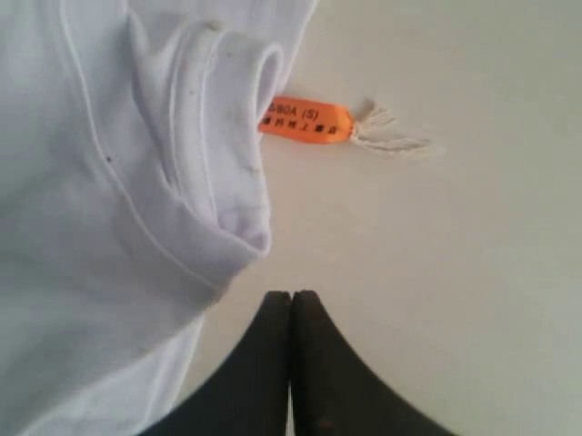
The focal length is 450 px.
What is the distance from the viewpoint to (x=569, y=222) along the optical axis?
156mm

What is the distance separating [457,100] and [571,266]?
7.0 centimetres

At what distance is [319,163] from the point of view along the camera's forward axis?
0.159m

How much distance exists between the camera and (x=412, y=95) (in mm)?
157

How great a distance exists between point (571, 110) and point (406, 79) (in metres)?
0.057

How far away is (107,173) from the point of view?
6.38 inches

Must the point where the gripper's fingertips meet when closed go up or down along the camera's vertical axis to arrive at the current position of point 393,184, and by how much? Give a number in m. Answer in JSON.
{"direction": "up", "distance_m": 0.040}

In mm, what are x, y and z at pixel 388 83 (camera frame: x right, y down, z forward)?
(35, -42, 158)

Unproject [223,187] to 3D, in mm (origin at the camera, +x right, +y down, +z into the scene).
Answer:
(-24, -5, 159)

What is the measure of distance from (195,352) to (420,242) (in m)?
0.090

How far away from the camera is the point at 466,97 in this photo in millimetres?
157

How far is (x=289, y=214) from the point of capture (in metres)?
0.160

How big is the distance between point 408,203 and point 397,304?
36 millimetres

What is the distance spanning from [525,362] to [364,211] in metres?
0.077

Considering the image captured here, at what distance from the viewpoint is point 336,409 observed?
0.067 meters

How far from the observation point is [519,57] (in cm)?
15.6

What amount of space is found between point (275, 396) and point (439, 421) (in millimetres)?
115

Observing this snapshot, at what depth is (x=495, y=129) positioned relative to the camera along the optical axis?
15.7 centimetres

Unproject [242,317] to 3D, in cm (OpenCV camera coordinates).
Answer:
(-1.7, 4.2, 16.1)

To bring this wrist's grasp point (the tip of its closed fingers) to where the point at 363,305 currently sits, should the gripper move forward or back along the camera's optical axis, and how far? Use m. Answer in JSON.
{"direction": "forward", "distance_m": 0.039}

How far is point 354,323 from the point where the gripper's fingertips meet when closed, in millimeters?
46

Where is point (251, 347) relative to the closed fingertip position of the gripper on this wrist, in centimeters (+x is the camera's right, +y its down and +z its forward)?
(-0.9, -0.6, -3.3)
